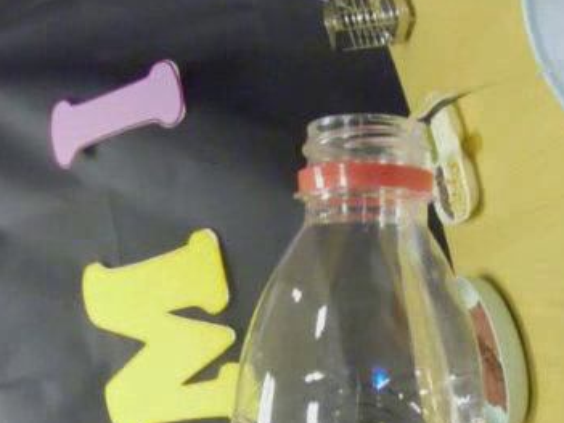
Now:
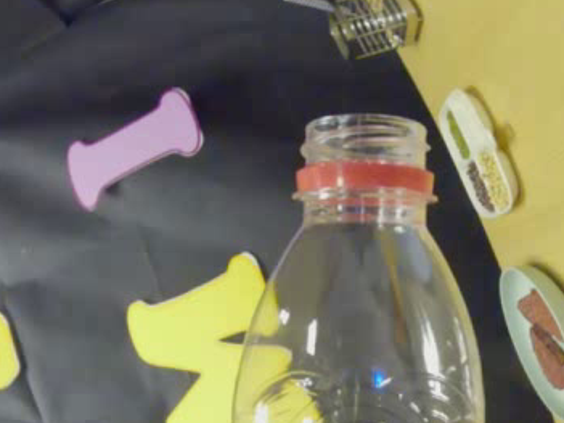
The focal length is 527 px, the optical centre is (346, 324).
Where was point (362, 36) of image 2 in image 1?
[353, 28]
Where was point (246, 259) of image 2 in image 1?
[207, 235]
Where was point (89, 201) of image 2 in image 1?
[64, 160]
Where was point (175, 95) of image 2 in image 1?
[166, 67]
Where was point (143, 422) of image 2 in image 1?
[83, 384]
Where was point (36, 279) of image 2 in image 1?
[1, 228]
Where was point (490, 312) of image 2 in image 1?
hidden
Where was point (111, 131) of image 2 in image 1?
[98, 94]
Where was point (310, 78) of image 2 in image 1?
[294, 64]
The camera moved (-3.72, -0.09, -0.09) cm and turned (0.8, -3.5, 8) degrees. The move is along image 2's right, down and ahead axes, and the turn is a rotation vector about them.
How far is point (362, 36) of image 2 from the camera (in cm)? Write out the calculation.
Match in image 1: (353, 28)
Lens distortion: too large to triangulate
Depth by eye ≈ 60.1 cm
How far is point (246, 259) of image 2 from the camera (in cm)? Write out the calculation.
Match in image 1: (207, 235)
Lens distortion: too large to triangulate
Depth by eye ≈ 84.0 cm
